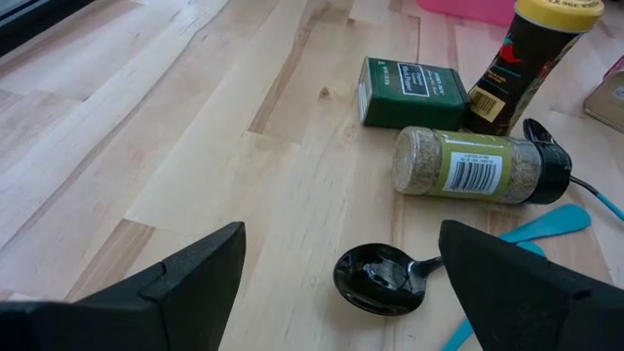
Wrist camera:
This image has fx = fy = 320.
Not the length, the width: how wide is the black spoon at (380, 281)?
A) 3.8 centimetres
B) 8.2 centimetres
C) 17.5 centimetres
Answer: A)
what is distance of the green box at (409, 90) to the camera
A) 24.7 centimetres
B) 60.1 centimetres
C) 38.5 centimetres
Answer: A)
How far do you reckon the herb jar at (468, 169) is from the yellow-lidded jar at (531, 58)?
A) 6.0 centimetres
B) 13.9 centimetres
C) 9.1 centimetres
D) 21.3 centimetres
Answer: C)
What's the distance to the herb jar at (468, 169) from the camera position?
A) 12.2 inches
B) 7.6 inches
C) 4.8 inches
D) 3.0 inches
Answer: B)
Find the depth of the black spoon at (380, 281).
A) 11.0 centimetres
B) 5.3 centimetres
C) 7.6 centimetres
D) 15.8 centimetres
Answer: D)
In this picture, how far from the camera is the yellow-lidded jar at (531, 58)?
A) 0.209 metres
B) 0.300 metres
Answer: A)
